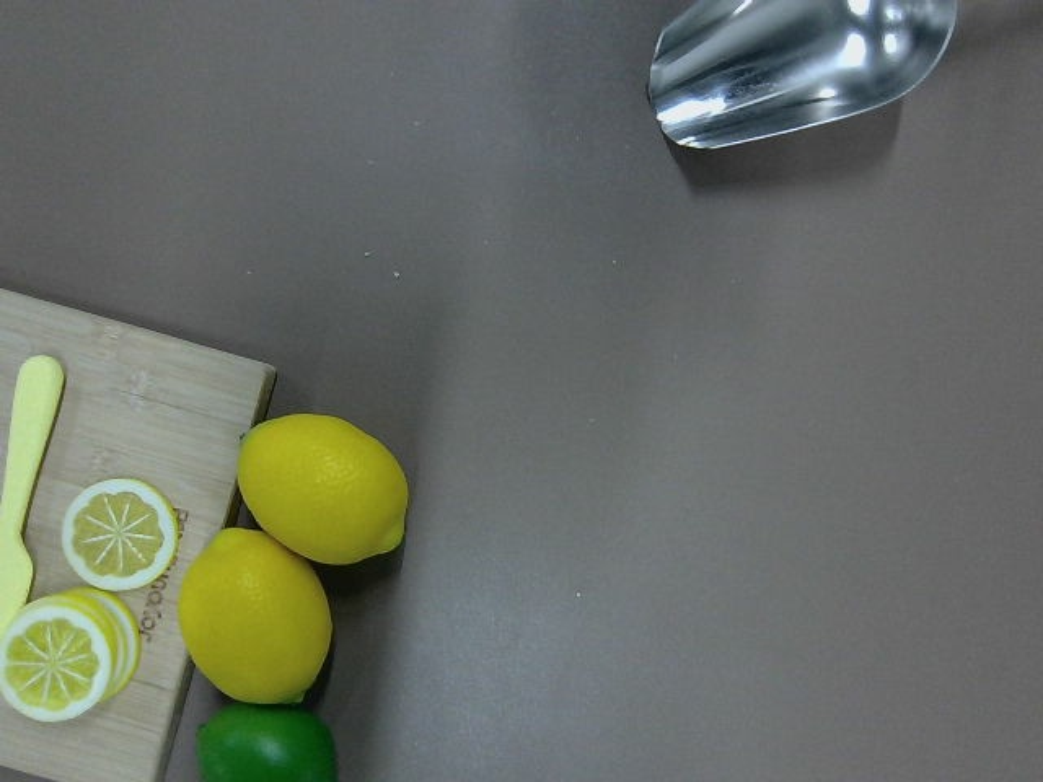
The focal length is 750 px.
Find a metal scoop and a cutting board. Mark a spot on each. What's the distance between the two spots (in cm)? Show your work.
Metal scoop: pixel (743, 69), depth ~ 39.6 cm
Cutting board: pixel (157, 411), depth ~ 39.5 cm
Gap in the image plane ~ 35.7 cm
Depth gap = 39.6 - 39.5 = 0.1 cm
Straight-line distance = sqrt(gap in the image plane**2 + depth gap**2) = sqrt(35.7**2 + 0.1**2) = 35.7 cm
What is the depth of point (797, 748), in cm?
41.0
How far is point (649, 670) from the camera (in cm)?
41.1
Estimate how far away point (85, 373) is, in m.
0.396
